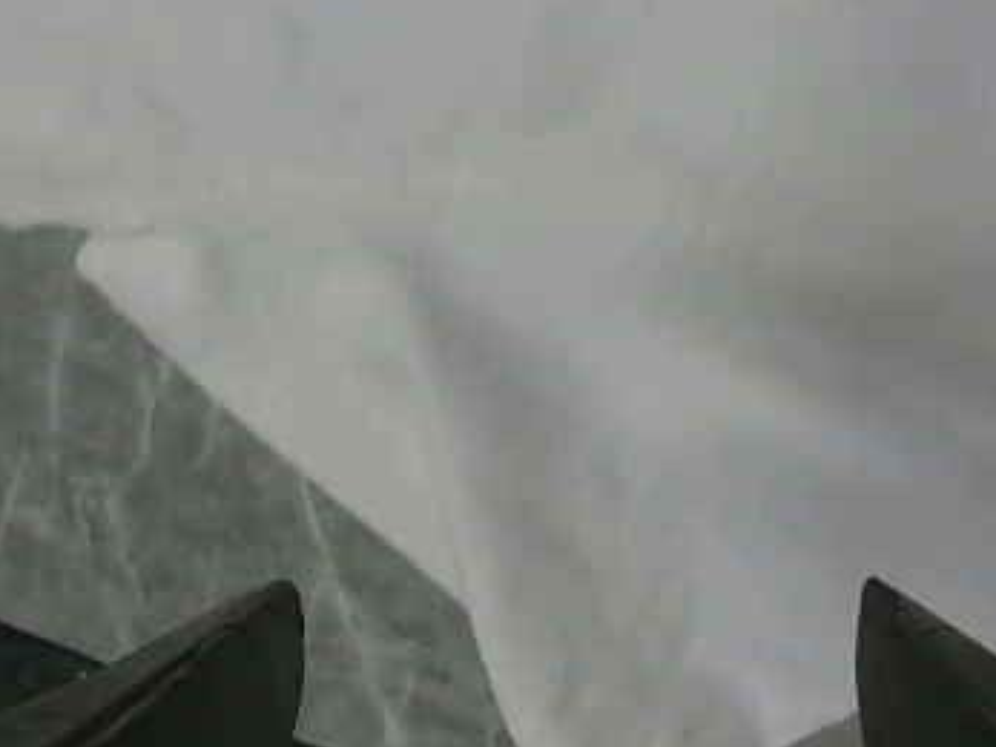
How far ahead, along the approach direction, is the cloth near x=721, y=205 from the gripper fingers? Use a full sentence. Moving straight along its axis, the tool tip reaches the level of the cloth near x=721, y=205 after 0.067 metres.
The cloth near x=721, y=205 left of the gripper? no
